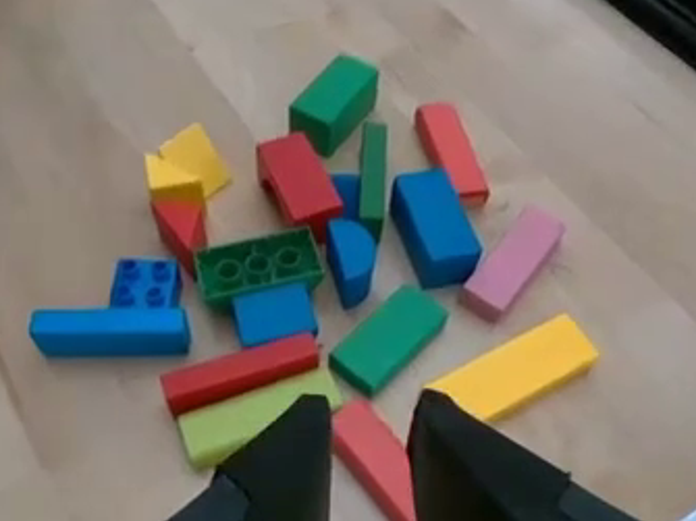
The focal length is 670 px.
Operator: Would you disagree or agree with calling it a mistake to say the small red plastic block at 229,376 is left of the gripper from the camera's view?
Robot: disagree
Operator: Moving a pointer rightward across the image, is the small red plastic block at 229,376 reached after the green block at 385,341?
Robot: no
